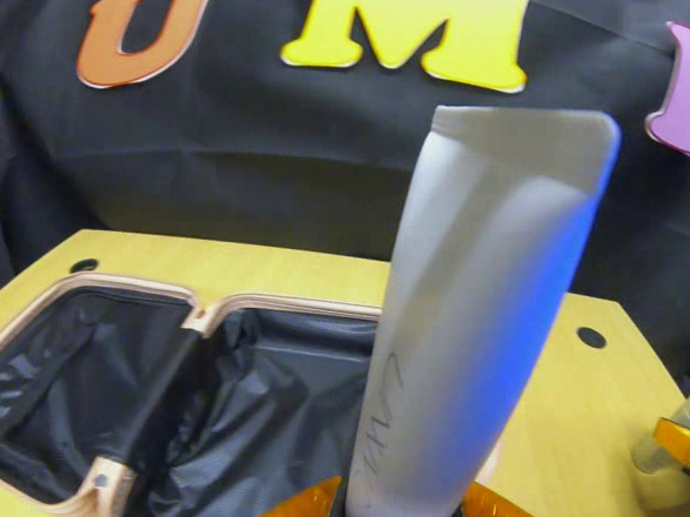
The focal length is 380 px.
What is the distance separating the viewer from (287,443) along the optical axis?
0.888 ft

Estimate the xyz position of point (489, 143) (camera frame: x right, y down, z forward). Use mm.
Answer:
(24, -23, 58)

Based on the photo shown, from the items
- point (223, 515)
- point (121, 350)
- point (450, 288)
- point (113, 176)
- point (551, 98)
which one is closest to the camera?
point (450, 288)

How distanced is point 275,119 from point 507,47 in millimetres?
342

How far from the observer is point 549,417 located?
32.6cm

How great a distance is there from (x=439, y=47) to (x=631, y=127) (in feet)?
1.03

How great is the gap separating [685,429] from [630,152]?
1.521 ft

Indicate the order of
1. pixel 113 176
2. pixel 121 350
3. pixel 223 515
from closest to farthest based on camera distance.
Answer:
pixel 223 515, pixel 121 350, pixel 113 176

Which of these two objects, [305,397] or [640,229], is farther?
[640,229]

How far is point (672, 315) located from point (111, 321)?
3.096 ft

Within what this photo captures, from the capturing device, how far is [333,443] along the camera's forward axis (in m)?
0.28

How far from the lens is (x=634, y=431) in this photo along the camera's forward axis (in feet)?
0.96

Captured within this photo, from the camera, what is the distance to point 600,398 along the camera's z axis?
34.9cm

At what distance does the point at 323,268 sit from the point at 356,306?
0.20m

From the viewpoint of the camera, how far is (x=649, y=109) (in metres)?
0.39

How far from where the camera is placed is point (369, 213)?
0.57 m

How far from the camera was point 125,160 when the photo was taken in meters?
0.56

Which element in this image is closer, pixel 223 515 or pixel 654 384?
pixel 223 515

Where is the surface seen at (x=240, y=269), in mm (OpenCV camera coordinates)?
(-159, 15, 550)

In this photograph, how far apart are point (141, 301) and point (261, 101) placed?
0.35m

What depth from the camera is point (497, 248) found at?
0.183 feet

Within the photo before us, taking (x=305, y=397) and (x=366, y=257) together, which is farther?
(x=366, y=257)

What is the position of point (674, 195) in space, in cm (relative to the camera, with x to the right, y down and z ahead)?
(54.0, -15.7, 44.2)
